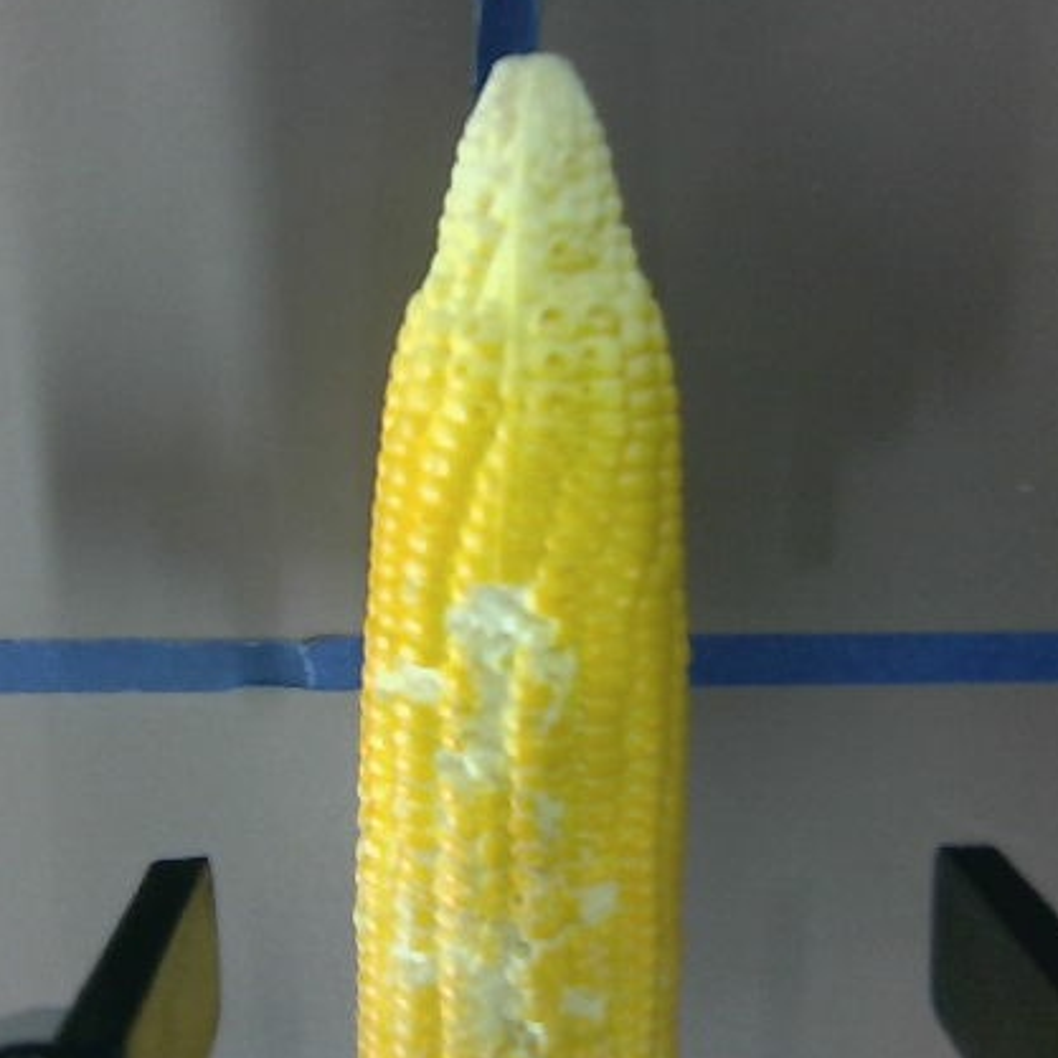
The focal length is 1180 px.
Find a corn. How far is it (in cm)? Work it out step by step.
Position in the image: (531, 607)
Endpoints: (369, 554), (684, 563)
Span in the image = √((684 − 369)² + (563 − 554)²) = 315 px
Actual span ≈ 4.3 cm
Distance from the camera = focal length × actual span / span in the image = 1180 × 4.3 / 315 = 16.1 cm
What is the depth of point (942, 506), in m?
0.204
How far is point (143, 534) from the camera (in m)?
0.199
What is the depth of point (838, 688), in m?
0.211
